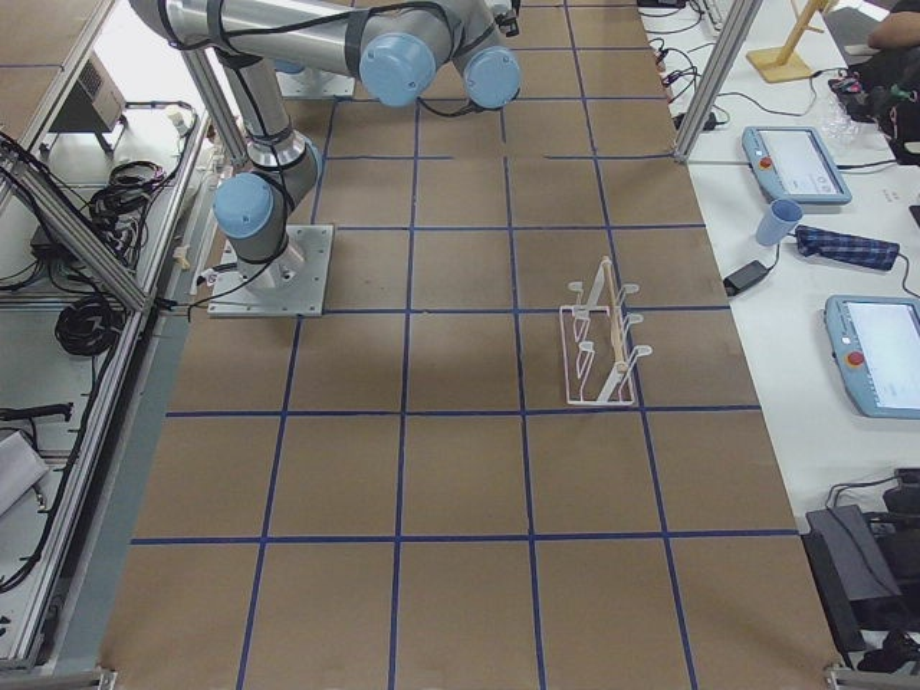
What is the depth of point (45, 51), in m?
1.613
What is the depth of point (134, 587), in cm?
90.7
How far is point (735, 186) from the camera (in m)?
1.461
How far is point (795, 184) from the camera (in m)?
1.421
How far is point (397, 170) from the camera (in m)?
1.397
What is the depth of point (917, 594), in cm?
90.1
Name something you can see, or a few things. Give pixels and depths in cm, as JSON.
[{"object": "blue cup on desk", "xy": [782, 214], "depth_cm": 130.2}, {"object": "blue plaid folded umbrella", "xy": [810, 240], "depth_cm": 133.1}, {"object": "white wire cup rack", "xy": [600, 358], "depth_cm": 111.3}, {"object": "black power adapter", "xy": [749, 273], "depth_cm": 129.1}, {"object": "wooden stand", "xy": [774, 63], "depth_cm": 171.3}, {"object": "aluminium frame post", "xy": [739, 28], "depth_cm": 110.3}]
